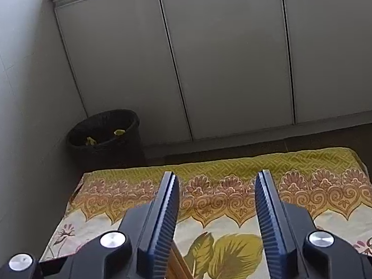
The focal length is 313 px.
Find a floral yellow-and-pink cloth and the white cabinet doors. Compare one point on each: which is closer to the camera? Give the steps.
Floral yellow-and-pink cloth: pixel (224, 176), depth ~ 61.7 cm
White cabinet doors: pixel (229, 48), depth ~ 105.1 cm
Comparison: 61.7 < 105.1
Closer: floral yellow-and-pink cloth
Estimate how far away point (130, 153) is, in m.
0.94
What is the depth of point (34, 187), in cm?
75.9
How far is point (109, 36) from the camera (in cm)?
102.9
